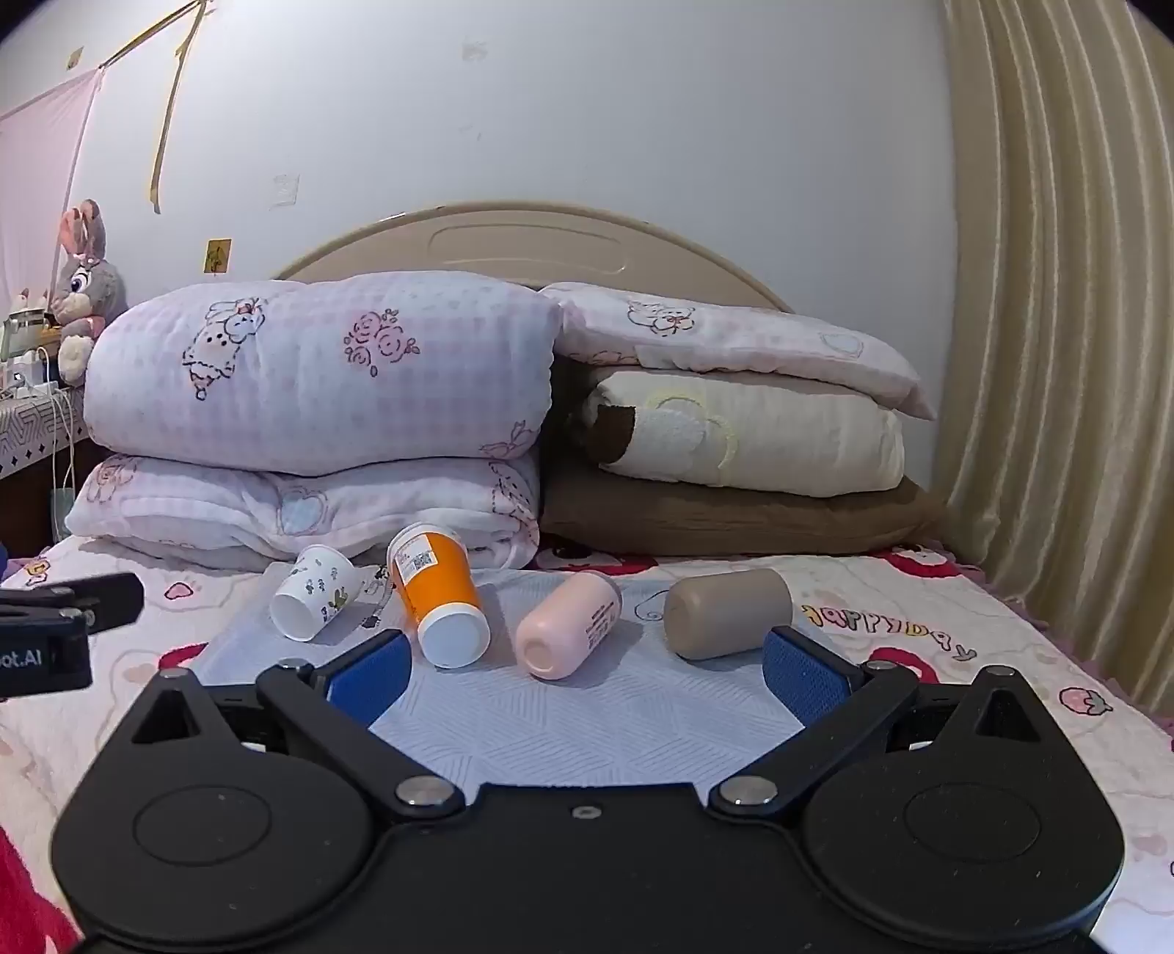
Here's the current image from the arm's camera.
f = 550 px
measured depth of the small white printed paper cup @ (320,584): 45.8 cm
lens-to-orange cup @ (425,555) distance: 48.2 cm
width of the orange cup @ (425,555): 6.1 cm
